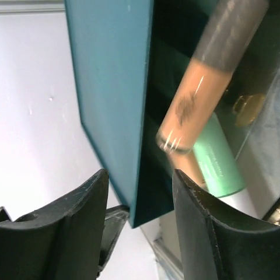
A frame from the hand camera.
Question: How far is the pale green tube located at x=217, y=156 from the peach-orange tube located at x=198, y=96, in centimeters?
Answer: Approximately 5.6 centimeters.

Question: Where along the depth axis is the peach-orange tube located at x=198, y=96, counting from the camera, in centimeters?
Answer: Approximately 16.6 centimeters.

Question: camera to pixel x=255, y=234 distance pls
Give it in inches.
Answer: Approximately 1.6 inches.

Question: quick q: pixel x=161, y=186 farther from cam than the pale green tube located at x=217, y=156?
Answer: Yes.

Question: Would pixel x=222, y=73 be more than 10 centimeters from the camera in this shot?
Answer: Yes.

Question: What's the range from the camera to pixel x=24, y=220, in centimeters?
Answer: Approximately 7.0 centimeters.

